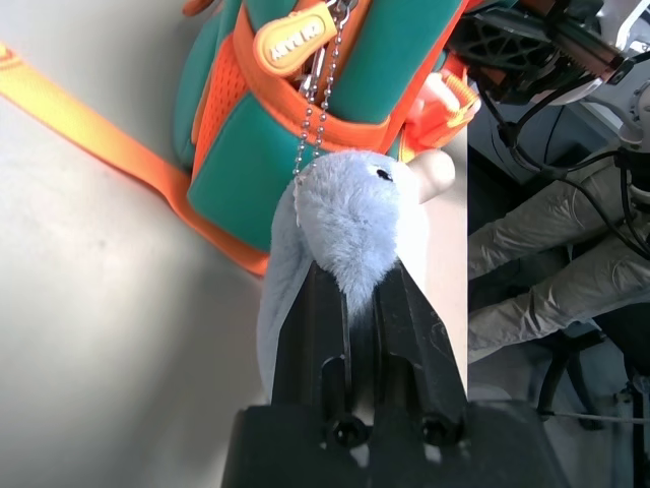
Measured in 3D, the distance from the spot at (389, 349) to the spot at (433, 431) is 0.018 meters.
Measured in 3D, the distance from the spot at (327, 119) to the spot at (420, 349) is 0.100 meters.
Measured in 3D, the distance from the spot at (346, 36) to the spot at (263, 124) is 0.044 meters.
